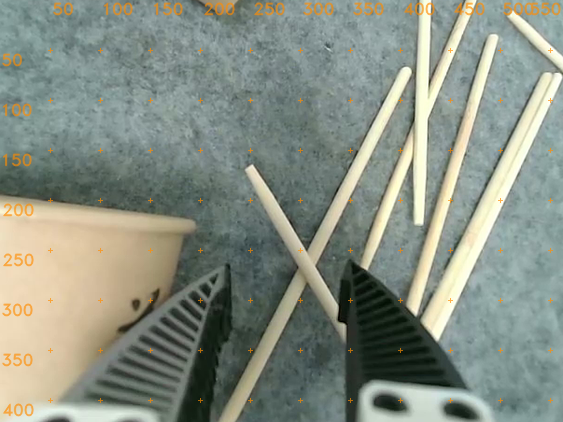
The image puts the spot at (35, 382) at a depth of 94 mm.
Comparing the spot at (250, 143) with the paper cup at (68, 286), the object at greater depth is the spot at (250, 143).
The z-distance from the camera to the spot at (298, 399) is 161 mm.
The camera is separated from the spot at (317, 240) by 165 mm.
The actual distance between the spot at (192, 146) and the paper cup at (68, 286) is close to 80 mm.
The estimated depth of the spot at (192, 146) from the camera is 162 mm.
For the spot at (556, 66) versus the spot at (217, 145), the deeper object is the spot at (556, 66).
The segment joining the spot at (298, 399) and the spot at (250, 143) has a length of 99 mm.
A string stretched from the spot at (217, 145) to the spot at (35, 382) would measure 100 mm.
